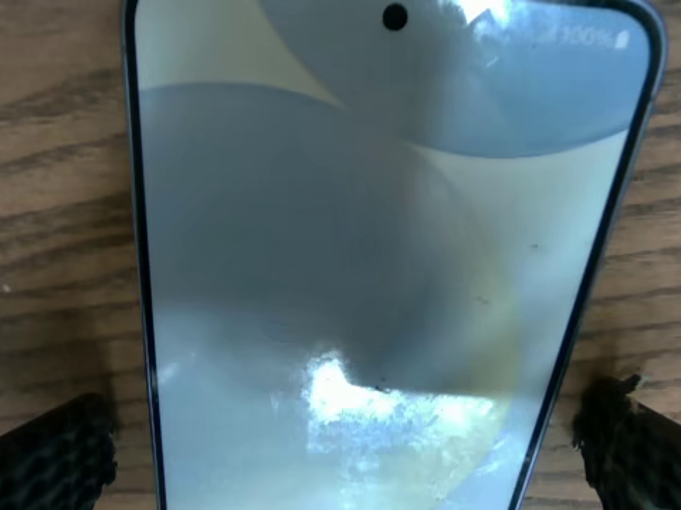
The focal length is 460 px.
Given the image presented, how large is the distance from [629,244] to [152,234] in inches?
3.30

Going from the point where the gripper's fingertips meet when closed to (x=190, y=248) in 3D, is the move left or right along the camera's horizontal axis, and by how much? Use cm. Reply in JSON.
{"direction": "left", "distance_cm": 2.3}

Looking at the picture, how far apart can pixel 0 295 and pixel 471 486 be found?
0.102m

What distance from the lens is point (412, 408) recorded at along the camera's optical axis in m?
0.088

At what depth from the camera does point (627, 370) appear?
0.307 ft

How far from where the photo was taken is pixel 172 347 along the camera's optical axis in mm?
84

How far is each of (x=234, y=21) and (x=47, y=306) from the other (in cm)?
6.6

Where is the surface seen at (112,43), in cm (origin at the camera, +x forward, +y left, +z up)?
(7.2, 3.6, 3.4)

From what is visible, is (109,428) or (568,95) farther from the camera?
(109,428)

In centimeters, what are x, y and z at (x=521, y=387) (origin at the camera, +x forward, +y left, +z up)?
(8.6, -3.4, -2.5)

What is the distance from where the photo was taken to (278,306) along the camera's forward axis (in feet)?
0.264

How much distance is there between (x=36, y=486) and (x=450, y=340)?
72 mm

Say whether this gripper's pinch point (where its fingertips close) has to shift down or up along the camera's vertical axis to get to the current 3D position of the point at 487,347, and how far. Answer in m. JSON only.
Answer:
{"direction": "up", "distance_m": 0.017}

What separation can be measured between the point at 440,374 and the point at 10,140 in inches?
3.39

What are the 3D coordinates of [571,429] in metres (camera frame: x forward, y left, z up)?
(0.099, -0.050, -0.038)

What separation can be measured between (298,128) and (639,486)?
8.2 cm

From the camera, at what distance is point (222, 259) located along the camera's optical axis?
3.05 inches

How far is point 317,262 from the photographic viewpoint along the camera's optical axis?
0.077 metres

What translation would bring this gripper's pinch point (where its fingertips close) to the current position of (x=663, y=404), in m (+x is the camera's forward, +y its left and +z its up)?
(0.001, -0.070, 0.002)

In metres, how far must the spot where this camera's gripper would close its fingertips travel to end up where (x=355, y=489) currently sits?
0.016

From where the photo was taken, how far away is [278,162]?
71 millimetres

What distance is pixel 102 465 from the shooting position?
0.288 feet

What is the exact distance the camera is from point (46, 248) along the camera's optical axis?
0.085 metres

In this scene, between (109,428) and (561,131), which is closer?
(561,131)
